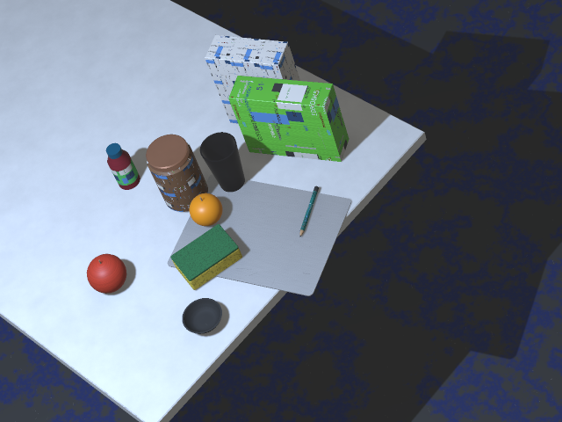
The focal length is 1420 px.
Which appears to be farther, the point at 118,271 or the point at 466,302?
the point at 466,302

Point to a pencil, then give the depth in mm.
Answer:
[309,210], 2708 mm

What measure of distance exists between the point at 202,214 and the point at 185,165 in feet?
0.32

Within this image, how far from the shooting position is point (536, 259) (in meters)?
3.32

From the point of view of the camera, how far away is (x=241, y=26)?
398.8cm

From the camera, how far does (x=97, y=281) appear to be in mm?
2664

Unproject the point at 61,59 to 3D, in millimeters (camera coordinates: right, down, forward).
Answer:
(-481, -333, 3118)

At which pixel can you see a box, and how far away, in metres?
(290, 118), 2.703 metres

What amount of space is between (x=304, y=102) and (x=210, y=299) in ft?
1.33

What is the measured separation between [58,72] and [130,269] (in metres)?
0.58

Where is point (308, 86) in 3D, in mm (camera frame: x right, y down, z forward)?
(52, -234, 2679)

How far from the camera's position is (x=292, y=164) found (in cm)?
279.7

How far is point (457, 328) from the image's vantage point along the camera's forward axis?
326.0cm

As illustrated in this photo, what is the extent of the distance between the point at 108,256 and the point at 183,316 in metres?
0.20

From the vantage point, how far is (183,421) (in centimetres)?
327.8

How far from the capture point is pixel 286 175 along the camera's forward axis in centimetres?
278.5

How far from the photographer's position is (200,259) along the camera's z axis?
2.66 meters

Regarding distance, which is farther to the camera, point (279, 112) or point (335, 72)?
point (335, 72)
